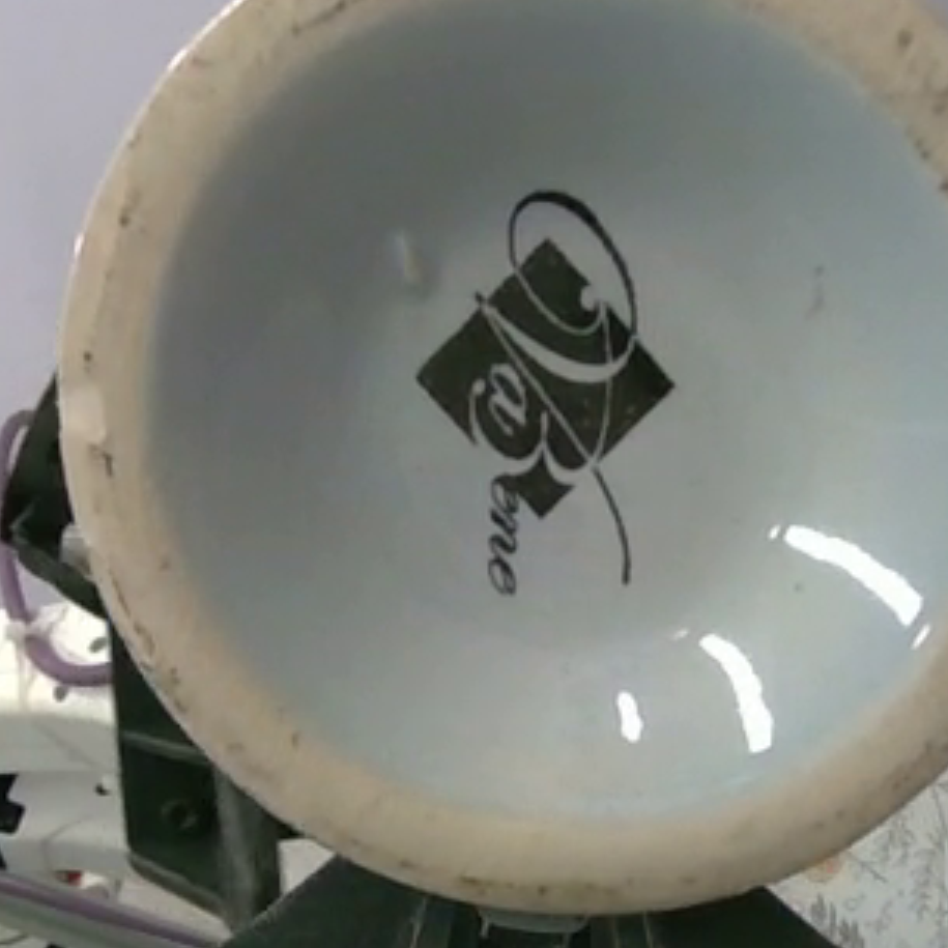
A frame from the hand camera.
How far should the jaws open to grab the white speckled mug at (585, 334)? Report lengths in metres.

roughly 0.066 metres

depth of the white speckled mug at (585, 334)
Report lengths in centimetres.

Roughly 8.8 centimetres from the viewpoint.

